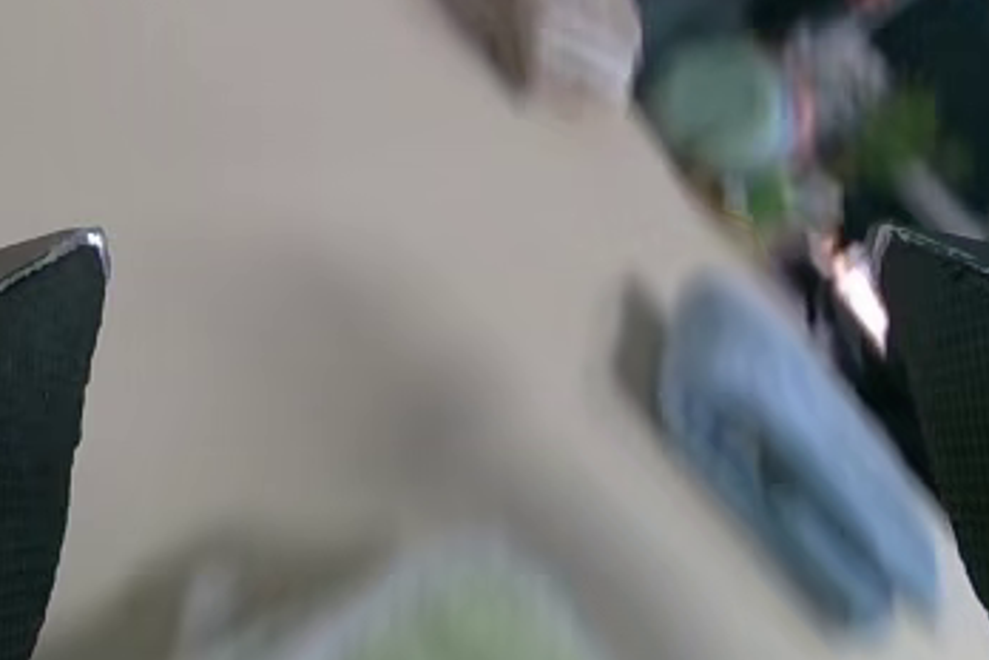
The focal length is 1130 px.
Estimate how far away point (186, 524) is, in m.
0.243
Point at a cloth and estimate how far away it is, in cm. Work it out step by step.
Location: (765, 422)
Edge pixels: (677, 314), (906, 601)
Apparent span = √((906 - 677)² + (601 - 314)²) = 367 px
Real span ≈ 15.5 cm
Depth = focal length × real span / apparent span = 1130 × 15.5 / 367 = 47.7 cm
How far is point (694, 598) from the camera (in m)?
0.402
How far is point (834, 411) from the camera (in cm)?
52.2
